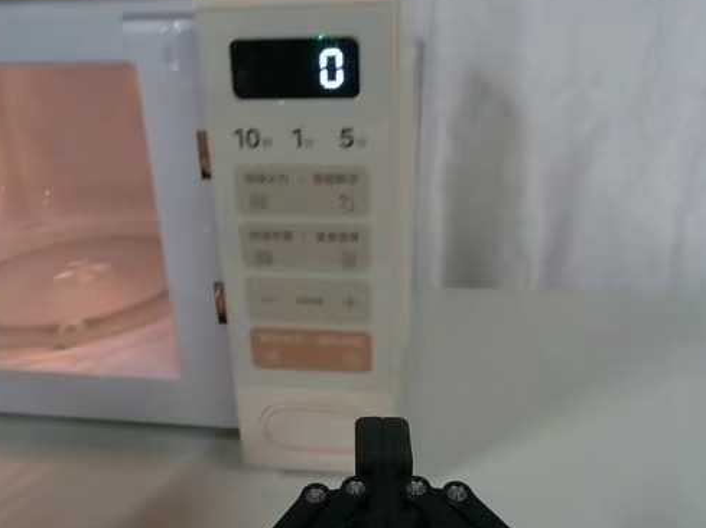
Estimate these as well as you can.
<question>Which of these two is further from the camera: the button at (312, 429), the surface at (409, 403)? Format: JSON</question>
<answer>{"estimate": "surface at (409, 403)"}</answer>
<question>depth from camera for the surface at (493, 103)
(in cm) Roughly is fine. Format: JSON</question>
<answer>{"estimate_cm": 55}</answer>
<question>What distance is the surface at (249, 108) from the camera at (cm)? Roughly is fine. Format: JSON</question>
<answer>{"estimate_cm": 23}</answer>
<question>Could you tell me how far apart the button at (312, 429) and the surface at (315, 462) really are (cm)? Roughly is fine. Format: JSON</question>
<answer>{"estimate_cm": 2}</answer>
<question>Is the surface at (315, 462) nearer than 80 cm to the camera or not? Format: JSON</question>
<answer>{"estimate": true}</answer>
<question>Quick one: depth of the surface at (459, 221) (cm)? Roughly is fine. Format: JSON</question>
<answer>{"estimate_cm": 60}</answer>
